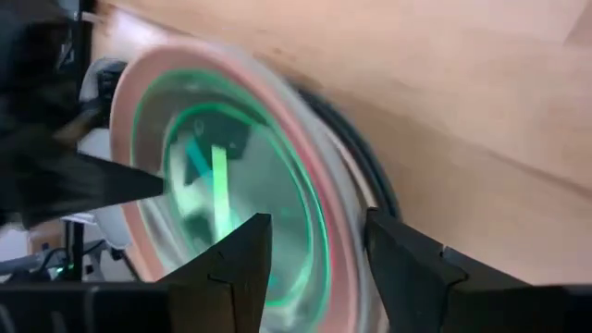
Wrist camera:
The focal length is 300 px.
Prompt: closest to cam between the surface at (x=392, y=298) and the surface at (x=419, y=139)?
Response: the surface at (x=392, y=298)

Prompt: What's the depth to the surface at (x=400, y=253) (cm)? Spell it out.
Response: eight centimetres

Prompt: Tell which is farther away: the surface at (x=510, y=176) or the surface at (x=137, y=123).
Response: the surface at (x=137, y=123)

Prompt: Tell me how far it is between the surface at (x=193, y=104) and the surface at (x=392, y=298). Answer in cm. Spell it out.
Response: fourteen centimetres

Prompt: What's the depth of the surface at (x=193, y=104) in this frame (cm)? Spell it out.
Response: seventeen centimetres

